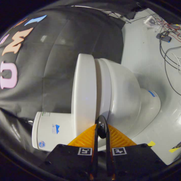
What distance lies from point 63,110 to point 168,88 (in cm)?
86.8

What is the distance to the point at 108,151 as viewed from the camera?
59mm

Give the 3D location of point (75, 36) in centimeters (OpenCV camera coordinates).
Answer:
(-15.6, -53.1, 55.8)

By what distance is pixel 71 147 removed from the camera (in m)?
0.07

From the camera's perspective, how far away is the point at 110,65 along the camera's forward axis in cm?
17.0

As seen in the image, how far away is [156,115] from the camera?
331 millimetres

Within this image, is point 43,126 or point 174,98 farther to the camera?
point 43,126

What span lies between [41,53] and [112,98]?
72.7 centimetres

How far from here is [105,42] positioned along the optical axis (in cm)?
63.7

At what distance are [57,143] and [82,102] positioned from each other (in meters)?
0.40

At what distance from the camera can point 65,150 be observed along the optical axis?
5.9 cm

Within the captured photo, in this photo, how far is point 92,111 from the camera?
13.0cm

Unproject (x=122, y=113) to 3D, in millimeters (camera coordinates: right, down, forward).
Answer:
(60, 50, 141)

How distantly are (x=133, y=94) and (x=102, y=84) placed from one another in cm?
7.2

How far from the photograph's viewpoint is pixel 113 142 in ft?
0.26

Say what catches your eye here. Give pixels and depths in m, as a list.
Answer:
- grey floor [150,62]: 0.418 m
- tank [51,130]: 0.389 m
- seat [102,82]: 0.146 m
- bowl [125,93]: 0.148 m

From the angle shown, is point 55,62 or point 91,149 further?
point 55,62

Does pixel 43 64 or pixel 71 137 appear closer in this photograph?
pixel 71 137
